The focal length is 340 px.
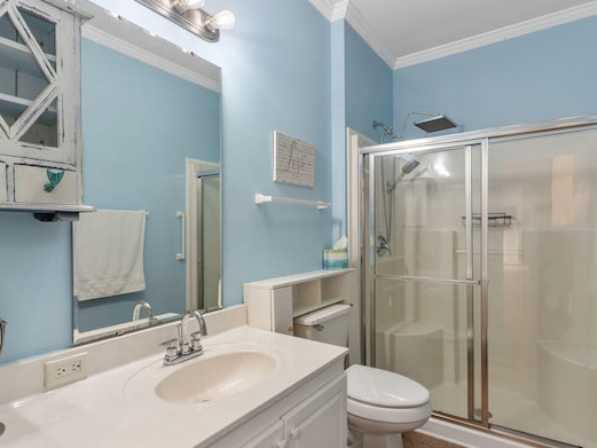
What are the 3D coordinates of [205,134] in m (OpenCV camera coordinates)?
(-0.40, -0.39, 1.49)

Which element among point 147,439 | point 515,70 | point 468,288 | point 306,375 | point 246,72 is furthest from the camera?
point 515,70

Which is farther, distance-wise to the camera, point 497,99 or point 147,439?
point 497,99

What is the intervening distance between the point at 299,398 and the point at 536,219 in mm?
1957

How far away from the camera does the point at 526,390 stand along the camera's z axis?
2.11m

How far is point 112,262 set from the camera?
117 cm

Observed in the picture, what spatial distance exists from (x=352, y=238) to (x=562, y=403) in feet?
5.29

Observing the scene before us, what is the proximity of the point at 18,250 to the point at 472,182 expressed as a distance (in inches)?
89.2

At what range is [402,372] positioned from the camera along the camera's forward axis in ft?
8.01

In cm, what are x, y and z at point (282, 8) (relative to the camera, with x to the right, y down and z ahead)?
(-9, -122, 195)

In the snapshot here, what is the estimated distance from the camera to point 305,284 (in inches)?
78.0

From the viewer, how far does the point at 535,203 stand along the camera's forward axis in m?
2.14

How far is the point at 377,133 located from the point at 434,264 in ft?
3.90

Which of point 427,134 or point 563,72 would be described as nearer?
point 563,72

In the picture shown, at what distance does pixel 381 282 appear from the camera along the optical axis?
2464 mm

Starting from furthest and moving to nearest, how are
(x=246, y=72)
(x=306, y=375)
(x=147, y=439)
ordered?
(x=246, y=72) > (x=306, y=375) > (x=147, y=439)

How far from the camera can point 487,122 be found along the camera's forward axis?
2.70 metres

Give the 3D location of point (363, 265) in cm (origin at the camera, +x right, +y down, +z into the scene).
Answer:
(48, 31, 248)

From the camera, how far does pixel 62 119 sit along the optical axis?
976 mm

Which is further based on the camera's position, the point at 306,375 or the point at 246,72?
the point at 246,72

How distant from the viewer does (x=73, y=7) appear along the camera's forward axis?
984 millimetres

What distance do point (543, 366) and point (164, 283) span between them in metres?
2.31

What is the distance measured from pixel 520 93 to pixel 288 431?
2844mm
